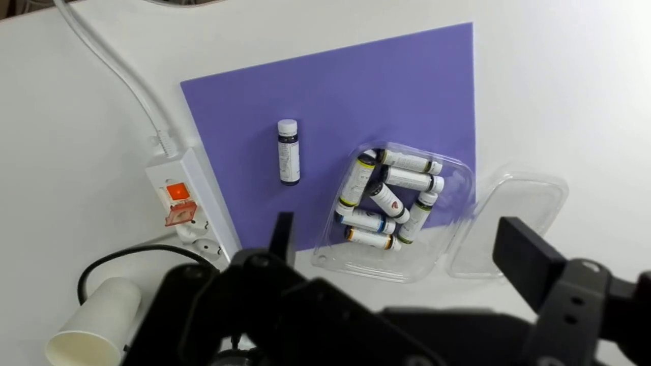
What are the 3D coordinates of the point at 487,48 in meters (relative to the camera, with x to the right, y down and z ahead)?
(0.176, -0.151, 0.413)

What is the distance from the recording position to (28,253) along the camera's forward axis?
515 millimetres

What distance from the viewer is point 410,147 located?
46.3cm

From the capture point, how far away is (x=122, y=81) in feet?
1.313

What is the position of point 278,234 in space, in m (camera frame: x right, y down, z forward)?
(-0.018, 0.018, 0.136)

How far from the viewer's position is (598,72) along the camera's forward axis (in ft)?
1.418

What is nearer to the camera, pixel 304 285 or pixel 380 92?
pixel 304 285

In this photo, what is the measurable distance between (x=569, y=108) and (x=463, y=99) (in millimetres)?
134

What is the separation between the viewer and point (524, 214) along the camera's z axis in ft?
1.706

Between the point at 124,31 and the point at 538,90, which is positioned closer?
the point at 124,31

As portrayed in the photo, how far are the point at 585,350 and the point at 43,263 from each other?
639 millimetres

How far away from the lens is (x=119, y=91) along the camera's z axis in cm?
41.4

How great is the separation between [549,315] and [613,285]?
0.044 m

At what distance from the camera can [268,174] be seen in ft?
1.551

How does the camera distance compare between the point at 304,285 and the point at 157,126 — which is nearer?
the point at 304,285

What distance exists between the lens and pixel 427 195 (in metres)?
0.472

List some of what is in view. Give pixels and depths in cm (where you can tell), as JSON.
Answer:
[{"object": "purple sheet", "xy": [381, 91], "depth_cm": 42.9}, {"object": "white paper cup", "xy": [102, 310], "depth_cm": 49.0}, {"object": "orange switch", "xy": [178, 191], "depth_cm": 44.0}, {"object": "white power strip", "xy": [209, 200], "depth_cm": 46.8}, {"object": "clear container", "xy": [430, 236]}]

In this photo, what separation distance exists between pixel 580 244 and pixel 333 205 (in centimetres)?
37.7
